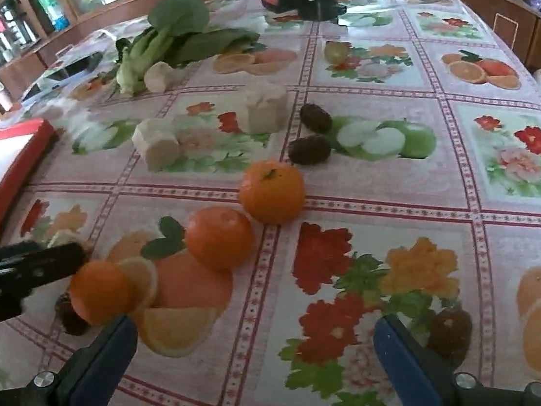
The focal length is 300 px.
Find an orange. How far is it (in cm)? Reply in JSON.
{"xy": [218, 235], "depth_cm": 14.1}
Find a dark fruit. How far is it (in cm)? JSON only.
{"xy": [451, 325], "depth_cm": 10.3}
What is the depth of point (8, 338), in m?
0.158
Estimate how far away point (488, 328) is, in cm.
10.8
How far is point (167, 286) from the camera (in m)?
0.160
